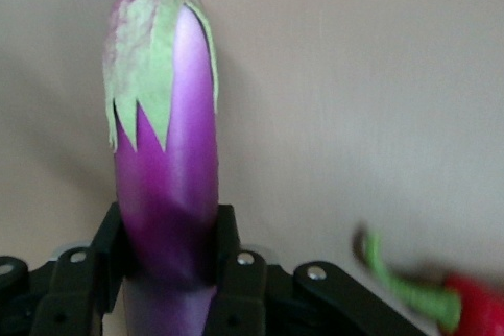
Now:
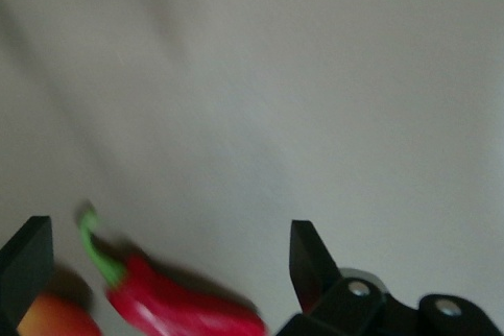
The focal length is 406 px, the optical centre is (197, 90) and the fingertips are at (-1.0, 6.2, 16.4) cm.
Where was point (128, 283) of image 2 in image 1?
[465, 315]
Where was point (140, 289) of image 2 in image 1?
[483, 319]
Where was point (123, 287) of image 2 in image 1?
[460, 323]
